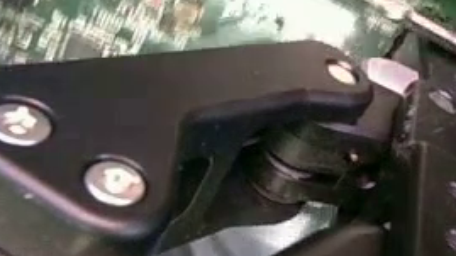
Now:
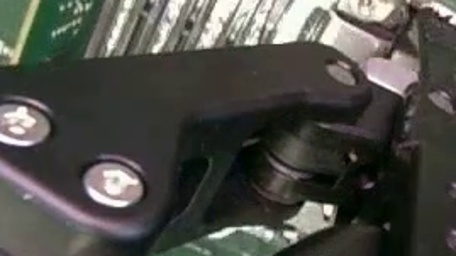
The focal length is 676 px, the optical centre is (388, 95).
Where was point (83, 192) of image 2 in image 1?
on the gripper
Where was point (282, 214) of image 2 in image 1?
on the gripper
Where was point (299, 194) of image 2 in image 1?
on the gripper
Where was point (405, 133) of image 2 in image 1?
on the gripper
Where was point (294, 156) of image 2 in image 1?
moved
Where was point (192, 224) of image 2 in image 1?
on the gripper
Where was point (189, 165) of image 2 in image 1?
on the gripper
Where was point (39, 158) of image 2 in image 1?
on the gripper
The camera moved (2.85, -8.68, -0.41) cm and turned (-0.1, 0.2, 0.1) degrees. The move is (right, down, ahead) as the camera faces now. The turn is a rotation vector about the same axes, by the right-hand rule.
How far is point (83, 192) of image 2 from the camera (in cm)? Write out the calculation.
In image 1: it moves with the camera, so can't triangulate
Depth by eye ~ 6.5 cm
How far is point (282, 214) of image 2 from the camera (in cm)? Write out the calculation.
In image 1: it moves with the camera, so can't triangulate
Depth by eye ~ 10.8 cm
